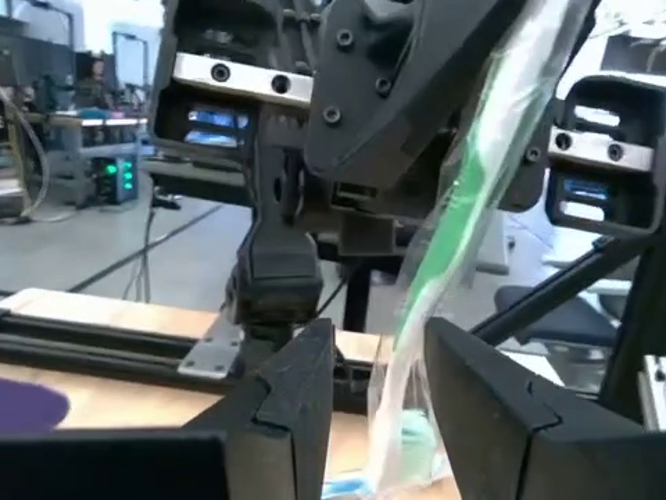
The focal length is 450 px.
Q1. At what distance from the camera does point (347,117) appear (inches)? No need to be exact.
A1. Roughly 5 in

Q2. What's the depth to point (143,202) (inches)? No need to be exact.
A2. Roughly 187 in

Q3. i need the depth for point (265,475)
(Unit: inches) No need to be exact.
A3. Roughly 2 in

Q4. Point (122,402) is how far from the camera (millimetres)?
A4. Roughly 428 mm

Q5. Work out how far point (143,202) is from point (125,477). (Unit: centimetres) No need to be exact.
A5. Roughly 514 cm

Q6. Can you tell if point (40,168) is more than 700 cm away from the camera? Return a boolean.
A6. False

